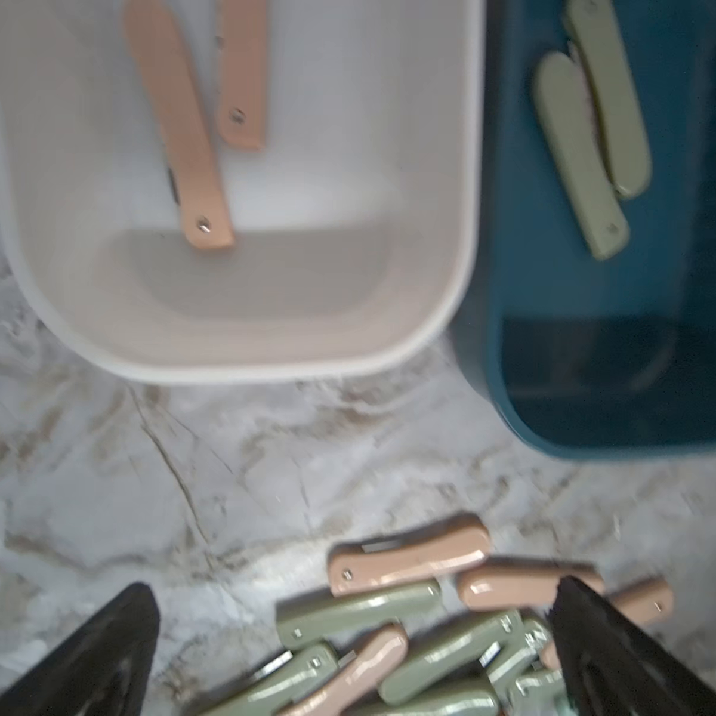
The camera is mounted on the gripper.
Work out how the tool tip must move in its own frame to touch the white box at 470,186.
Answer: Right by 0.043 m, up by 0.078 m and forward by 0.098 m.
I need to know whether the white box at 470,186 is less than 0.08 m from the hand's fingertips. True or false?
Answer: False.
